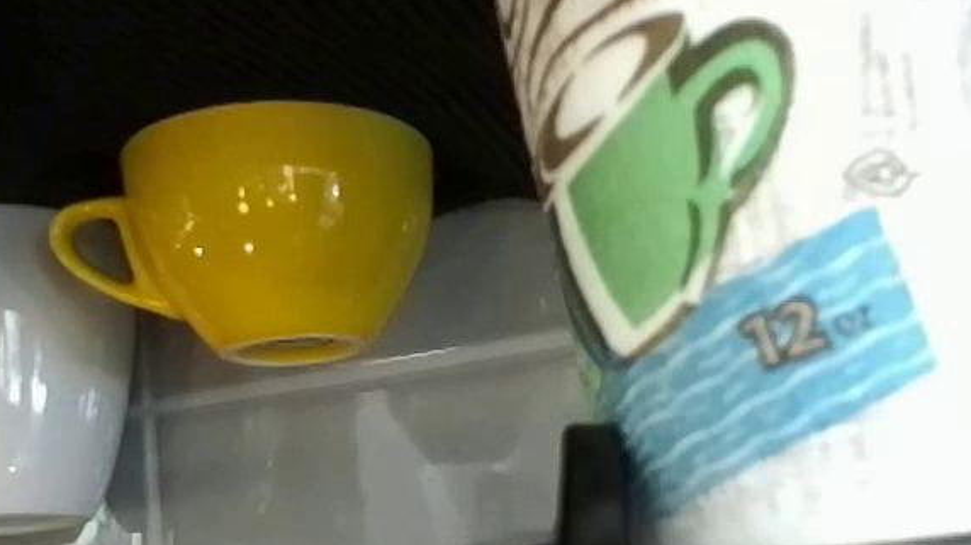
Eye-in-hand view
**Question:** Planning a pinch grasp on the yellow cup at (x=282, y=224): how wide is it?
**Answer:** 8.9 centimeters.

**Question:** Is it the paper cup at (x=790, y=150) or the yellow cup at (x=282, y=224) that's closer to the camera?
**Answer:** The paper cup.

